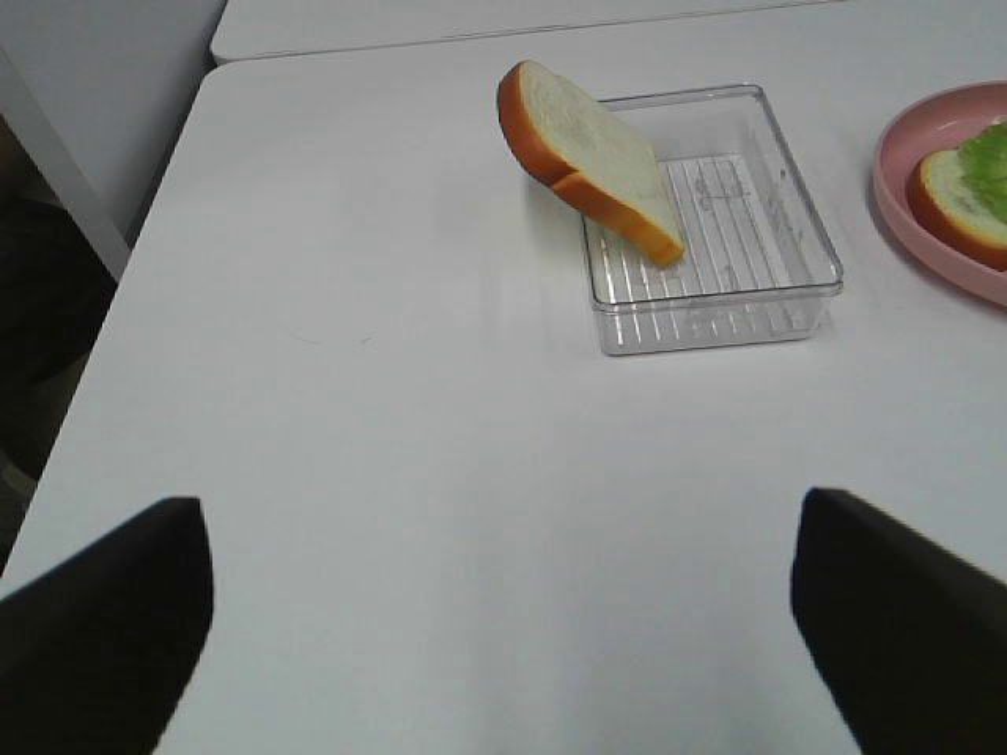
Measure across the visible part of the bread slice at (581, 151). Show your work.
Actual span ≈ 13.8 cm
Endpoints: (498, 91), (677, 221)
Apparent span = √((677 - 498)² + (221 - 91)²) = 221 px
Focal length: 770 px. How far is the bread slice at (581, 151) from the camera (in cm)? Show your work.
Distance = focal length × actual span / apparent span = 770 × 13.8 / 221 = 48.1 cm
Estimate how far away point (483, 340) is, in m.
0.464
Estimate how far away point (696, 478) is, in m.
0.392
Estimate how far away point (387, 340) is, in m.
0.470
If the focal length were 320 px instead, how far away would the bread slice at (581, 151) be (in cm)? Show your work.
Distance = focal length × actual span / apparent span = 320 × 13.8 / 221 = 20.0 cm
